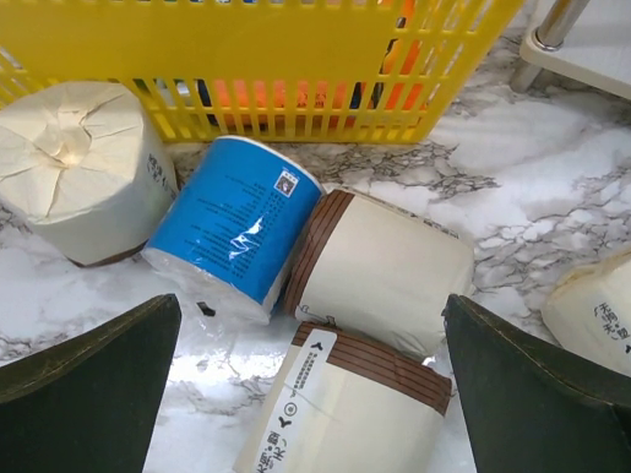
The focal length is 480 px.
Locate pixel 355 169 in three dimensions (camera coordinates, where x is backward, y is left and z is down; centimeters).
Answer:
(-46.2, -3.9, -6.4)

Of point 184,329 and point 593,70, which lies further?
point 593,70

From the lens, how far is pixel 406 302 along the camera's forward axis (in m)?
0.30

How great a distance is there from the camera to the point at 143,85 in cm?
37.9

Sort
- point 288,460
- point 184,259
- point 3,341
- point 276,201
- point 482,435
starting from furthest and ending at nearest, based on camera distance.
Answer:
point 3,341
point 276,201
point 184,259
point 288,460
point 482,435

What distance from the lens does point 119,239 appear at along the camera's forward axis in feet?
1.26

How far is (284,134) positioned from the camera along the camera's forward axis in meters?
0.44

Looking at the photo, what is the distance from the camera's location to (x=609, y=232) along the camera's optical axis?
0.44 m

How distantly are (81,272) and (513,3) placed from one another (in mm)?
387

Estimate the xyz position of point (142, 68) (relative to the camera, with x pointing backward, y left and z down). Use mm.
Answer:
(-344, 122, -119)

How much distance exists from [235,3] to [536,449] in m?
0.28

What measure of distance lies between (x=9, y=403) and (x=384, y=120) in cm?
38.3

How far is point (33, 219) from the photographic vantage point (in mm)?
319

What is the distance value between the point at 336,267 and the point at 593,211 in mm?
294

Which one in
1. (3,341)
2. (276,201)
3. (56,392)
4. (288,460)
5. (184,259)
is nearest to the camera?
(56,392)

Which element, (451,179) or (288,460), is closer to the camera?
(288,460)

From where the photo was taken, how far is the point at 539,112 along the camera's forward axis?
1.612ft

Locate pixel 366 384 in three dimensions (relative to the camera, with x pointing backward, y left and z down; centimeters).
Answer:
(-28.8, -3.1, 9.0)

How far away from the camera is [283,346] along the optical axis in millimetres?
399

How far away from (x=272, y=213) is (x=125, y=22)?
0.15 metres

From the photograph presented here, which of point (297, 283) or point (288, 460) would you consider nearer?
point (288, 460)

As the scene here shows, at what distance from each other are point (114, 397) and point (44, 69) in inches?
12.57

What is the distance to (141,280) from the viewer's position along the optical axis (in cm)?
41.7
